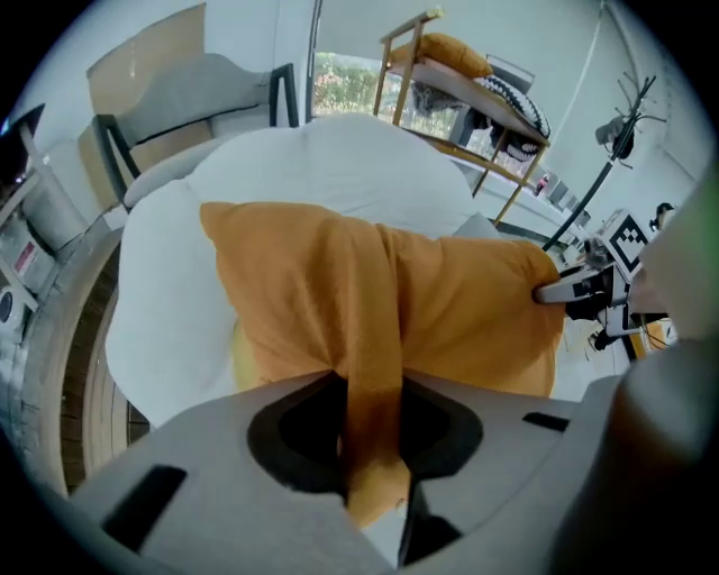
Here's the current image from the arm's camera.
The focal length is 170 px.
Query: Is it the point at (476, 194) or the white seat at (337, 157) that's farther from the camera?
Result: the point at (476, 194)
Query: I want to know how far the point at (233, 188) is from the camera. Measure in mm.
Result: 247 millimetres
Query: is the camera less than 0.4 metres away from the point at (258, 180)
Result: yes
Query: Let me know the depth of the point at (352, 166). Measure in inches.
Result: 12.9 inches
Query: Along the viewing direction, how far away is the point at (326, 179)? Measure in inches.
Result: 12.9 inches
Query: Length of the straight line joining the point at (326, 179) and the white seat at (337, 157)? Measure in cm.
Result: 5.4 centimetres
